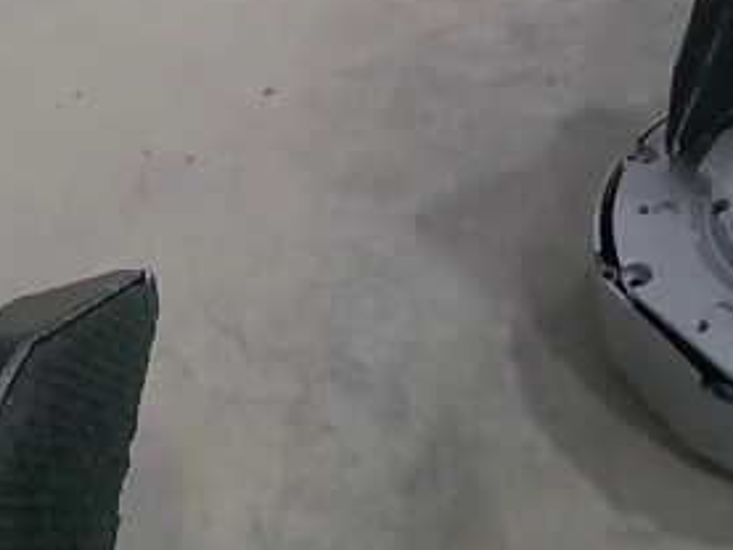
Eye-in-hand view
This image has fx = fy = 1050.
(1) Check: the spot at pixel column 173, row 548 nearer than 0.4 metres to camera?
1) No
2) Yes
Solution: 2) Yes
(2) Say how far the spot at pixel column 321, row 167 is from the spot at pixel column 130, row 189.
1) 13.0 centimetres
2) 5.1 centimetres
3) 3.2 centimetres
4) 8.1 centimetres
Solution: 2) 5.1 centimetres
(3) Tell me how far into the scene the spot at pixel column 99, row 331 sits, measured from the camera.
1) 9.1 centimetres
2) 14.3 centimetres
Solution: 1) 9.1 centimetres
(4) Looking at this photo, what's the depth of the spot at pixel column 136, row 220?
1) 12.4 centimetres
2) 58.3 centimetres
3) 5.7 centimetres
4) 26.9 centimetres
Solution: 4) 26.9 centimetres
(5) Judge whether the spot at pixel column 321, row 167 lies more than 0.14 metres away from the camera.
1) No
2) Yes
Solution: 2) Yes
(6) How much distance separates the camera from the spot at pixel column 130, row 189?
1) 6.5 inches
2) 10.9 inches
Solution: 2) 10.9 inches
